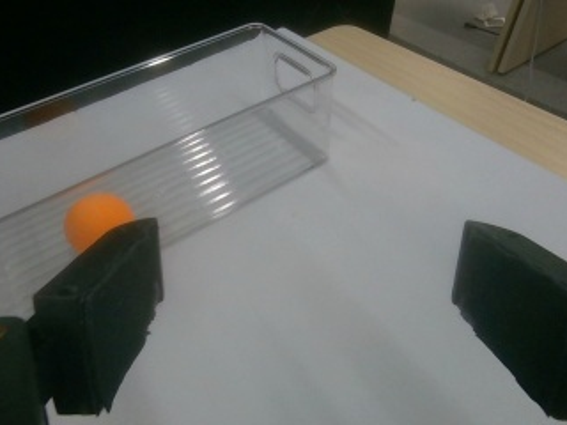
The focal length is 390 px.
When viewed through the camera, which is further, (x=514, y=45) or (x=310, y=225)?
(x=514, y=45)

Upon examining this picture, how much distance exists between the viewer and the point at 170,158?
0.697 feet

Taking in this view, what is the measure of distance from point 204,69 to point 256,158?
0.309 ft

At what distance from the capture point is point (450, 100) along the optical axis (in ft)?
1.24

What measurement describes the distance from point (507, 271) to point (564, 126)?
0.34 metres

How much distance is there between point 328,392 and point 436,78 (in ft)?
1.13

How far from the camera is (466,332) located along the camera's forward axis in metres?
0.20

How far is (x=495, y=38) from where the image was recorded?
1.80m

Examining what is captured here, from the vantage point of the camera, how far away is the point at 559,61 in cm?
164.3

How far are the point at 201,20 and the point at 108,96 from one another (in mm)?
908

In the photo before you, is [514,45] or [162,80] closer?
[162,80]

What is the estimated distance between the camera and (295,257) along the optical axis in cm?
24.1

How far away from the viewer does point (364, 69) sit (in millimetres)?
423

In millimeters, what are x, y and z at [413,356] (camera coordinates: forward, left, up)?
(198, -66, -74)

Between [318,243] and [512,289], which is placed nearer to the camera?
[512,289]

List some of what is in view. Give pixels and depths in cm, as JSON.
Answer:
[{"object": "long tray", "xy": [165, 115], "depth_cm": 29.7}, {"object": "orange ball", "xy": [98, 220], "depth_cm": 20.7}]

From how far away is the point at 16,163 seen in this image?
0.826 ft

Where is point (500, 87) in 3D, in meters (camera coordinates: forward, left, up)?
(1.557, -0.867, 0.500)
